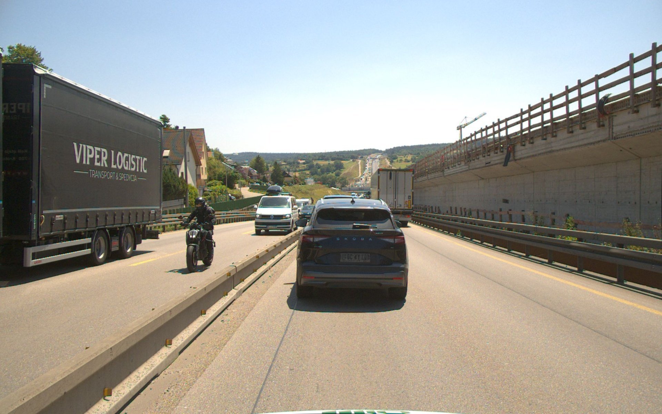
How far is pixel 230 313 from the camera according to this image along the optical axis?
7827mm

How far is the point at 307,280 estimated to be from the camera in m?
8.18

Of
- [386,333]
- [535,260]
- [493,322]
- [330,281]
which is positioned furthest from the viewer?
[535,260]

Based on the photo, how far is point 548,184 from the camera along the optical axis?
2660 cm

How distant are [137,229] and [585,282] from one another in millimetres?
11823

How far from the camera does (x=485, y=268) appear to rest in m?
13.7

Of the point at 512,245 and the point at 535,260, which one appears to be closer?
the point at 535,260

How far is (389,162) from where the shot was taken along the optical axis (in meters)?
39.8

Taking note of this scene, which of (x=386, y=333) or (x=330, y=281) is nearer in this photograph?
(x=386, y=333)

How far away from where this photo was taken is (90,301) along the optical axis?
8918 millimetres

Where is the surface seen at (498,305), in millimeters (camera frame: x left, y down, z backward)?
(-2507, 1504, -8589)

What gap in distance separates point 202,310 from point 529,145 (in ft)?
73.5

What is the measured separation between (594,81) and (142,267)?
50.9 feet

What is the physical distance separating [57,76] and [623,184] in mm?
17958

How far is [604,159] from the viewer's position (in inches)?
817

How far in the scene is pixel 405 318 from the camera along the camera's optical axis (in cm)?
756

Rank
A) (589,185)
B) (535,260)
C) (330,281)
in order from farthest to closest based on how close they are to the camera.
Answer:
(589,185), (535,260), (330,281)

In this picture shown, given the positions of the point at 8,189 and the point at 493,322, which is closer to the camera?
the point at 493,322

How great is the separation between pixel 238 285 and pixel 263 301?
804 millimetres

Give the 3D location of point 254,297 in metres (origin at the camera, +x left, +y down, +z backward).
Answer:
(1.35, 1.48, -9.21)

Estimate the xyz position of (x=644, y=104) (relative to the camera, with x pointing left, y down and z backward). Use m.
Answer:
(-9.06, -2.79, -16.39)

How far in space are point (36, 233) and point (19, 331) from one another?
5129 millimetres

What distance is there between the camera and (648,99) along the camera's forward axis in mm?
16195
